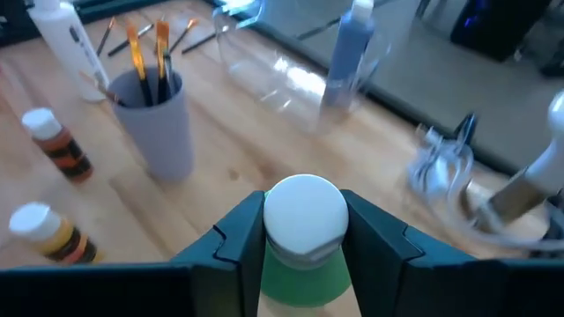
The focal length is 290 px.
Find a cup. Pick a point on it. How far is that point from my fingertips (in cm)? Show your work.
Where the fingertips would meet: pixel (307, 204), depth ≈ 10.9 cm
Cup: pixel (155, 124), depth ≈ 28.8 cm
Forward = object depth - fingertip depth = 28.8 - 10.9 = 17.9 cm
Right of the fingertips ≈ -13.6 cm
Down from the fingertips ≈ -5.0 cm
Total distance = sqrt(forward^2 + right^2 + down^2) = sqrt(17.9^2 + (-13.6)^2 + (-5.0)^2) = 23.0 cm
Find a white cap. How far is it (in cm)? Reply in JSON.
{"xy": [33, 220], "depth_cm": 22.4}
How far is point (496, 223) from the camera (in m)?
0.352
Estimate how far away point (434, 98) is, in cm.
187.4
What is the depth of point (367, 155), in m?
0.420
